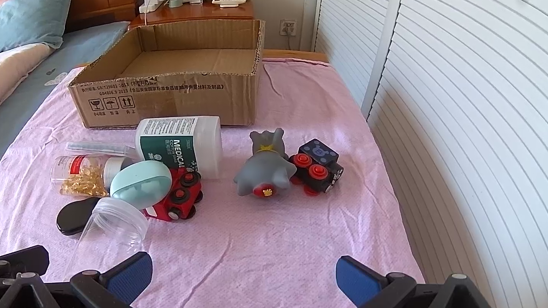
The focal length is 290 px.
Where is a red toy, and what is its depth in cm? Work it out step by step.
Position in the image: (176, 205)
Edge pixels: (164, 220), (194, 171)
Size in the image = sqrt((194 - 164)**2 + (220 - 171)**2) = 57 px
Physical size ~ 5.5 cm
Distance from the camera = focal length * physical size / size in the image = 290 * 5.5 / 57 = 28.0 cm
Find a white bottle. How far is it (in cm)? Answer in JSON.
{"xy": [187, 142], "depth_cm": 26.4}
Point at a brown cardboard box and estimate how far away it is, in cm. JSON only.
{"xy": [202, 61], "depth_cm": 47.1}
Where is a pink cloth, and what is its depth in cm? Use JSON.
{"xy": [251, 265], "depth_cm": 24.4}
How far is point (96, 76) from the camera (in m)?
0.373
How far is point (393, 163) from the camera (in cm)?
62.0
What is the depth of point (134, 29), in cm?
46.3
